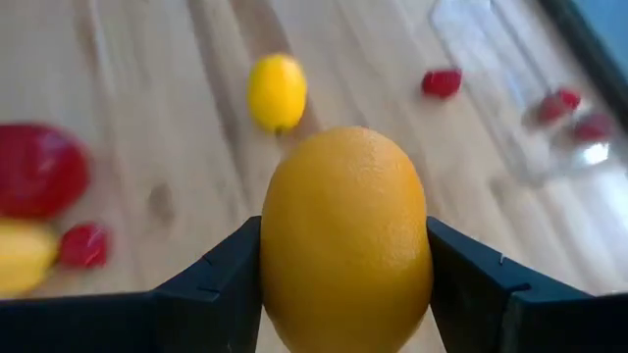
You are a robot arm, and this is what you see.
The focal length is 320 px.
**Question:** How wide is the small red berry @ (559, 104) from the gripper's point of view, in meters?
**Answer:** About 0.025 meters.

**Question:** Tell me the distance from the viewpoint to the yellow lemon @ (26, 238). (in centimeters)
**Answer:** The camera is 20.7 centimeters from the yellow lemon @ (26, 238).

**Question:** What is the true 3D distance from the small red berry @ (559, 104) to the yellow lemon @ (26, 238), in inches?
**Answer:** Approximately 18.2 inches.

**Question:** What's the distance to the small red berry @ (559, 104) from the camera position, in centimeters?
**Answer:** Close to 31.9 centimeters.

